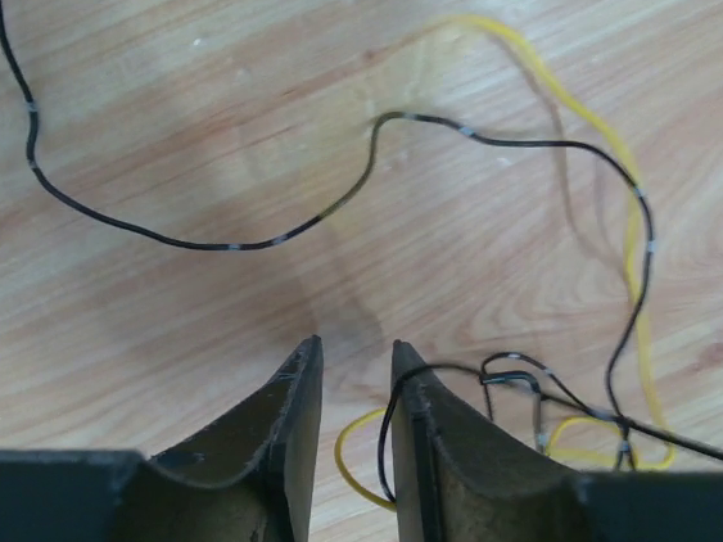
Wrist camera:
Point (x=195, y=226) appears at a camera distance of 130 millimetres.
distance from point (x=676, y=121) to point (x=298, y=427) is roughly 124 millimetres
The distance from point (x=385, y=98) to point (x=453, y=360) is 80 millimetres.
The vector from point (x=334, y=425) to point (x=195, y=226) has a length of 75 millimetres.
